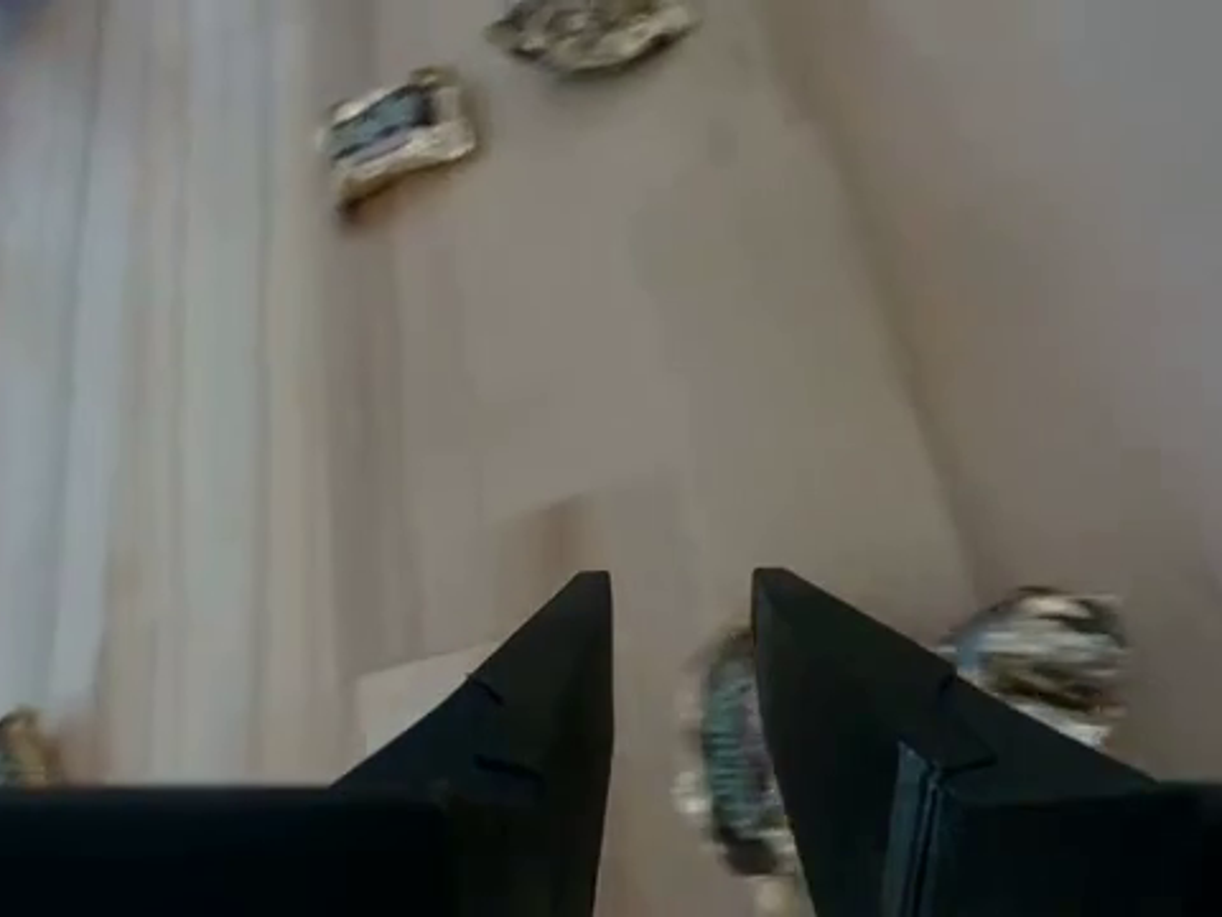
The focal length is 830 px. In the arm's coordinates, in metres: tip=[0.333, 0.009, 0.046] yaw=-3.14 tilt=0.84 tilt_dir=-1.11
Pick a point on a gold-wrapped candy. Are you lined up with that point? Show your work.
Gold-wrapped candy: pixel (604, 42)
Where the gripper would land if lowered vertically: (770, 660)
Error right in the image ≈ -0.024 m
Error up in the image ≈ 0.146 m
Image right, in the arm's axes = (cos(yaw), sin(yaw)) = (cos(-3.14), sin(-3.14)) = (-1.000, -0.002)
Image up, in the arm's axes = (-sin(yaw), cos(yaw)) = (0.002, -1.000)
Move = error right × image right + error up × image up = -0.024 × (-1.000, -0.002) + 0.146 × (0.002, -1.000) = (0.024, -0.146) m
Target = tip + move = (0.333, 0.009) + (0.024, -0.146) = (0.357, -0.137) m
Distance to move = √(0.024² + (-0.146)²) = 0.148 m
Lined up (within 0.02 m)? 0.148 ≥ 0.02, so no
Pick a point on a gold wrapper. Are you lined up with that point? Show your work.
Gold wrapper: pixel (400, 131)
Where the gripper would land if lowered vertically: (770, 660)
Error right in the image ≈ -0.085 m
Error up in the image ≈ 0.143 m
Image right, in the arm's axes = (cos(yaw), sin(yaw)) = (cos(-3.14), sin(-3.14)) = (-1.000, -0.002)
Image up, in the arm's axes = (-sin(yaw), cos(yaw)) = (0.002, -1.000)
Move = error right × image right + error up × image up = -0.085 × (-1.000, -0.002) + 0.143 × (0.002, -1.000) = (0.085, -0.143) m
Target = tip + move = (0.333, 0.009) + (0.085, -0.143) = (0.418, -0.134) m
Distance to move = √(0.085² + (-0.143)²) = 0.166 m
Lined up (within 0.02 m)? 0.166 ≥ 0.02, so no
